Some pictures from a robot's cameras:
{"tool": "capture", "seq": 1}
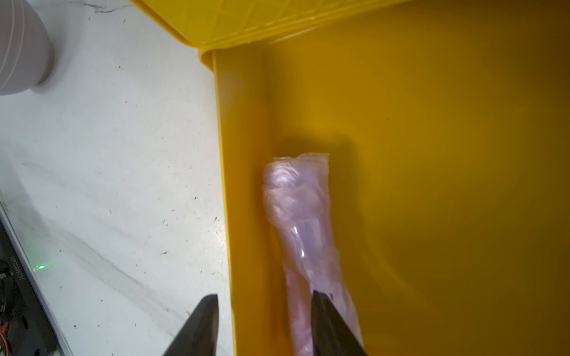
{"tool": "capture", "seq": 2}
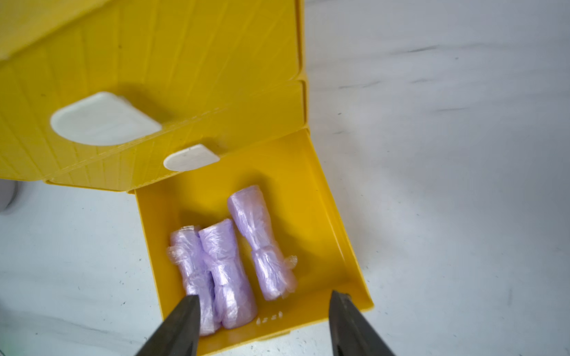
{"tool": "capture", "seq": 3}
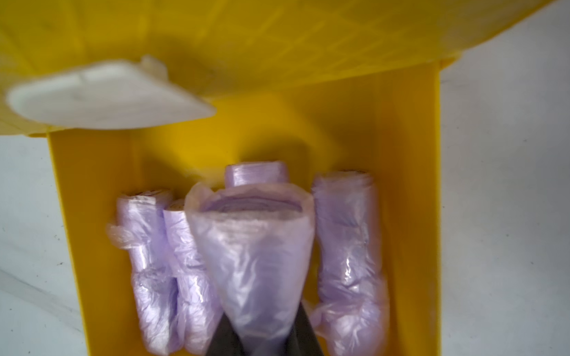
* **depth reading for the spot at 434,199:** 98 mm
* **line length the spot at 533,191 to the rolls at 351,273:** 113 mm
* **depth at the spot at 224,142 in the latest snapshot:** 163 mm
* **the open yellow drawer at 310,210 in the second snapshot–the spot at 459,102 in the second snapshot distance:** 194 mm
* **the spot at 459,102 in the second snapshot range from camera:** 265 mm
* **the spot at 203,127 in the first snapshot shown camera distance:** 183 mm
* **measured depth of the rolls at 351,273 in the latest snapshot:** 132 mm
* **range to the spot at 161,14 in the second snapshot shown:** 69 mm
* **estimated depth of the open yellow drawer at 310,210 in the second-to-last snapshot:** 263 mm
